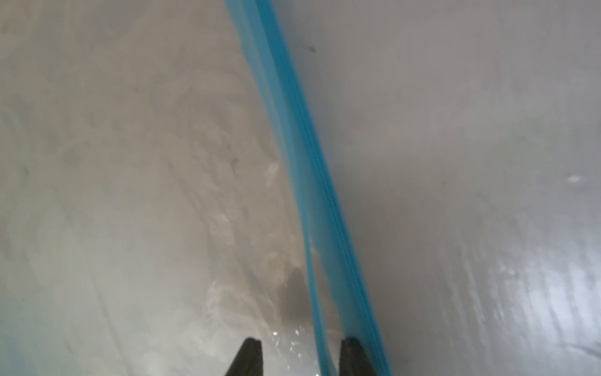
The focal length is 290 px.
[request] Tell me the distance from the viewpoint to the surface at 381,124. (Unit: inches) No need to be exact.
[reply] around 3 inches
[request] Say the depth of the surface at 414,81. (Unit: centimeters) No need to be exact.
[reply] around 7 centimeters
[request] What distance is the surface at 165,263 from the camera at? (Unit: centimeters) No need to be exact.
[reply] around 13 centimeters
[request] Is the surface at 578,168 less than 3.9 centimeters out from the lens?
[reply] no
